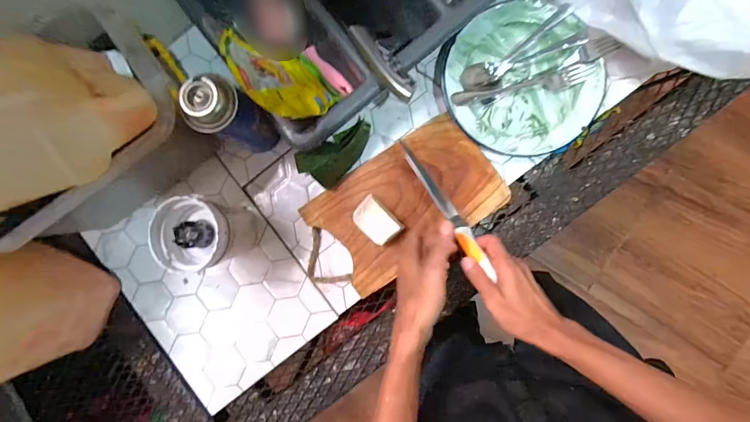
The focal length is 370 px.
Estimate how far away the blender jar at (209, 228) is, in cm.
51.0
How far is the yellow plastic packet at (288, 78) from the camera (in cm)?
47.5
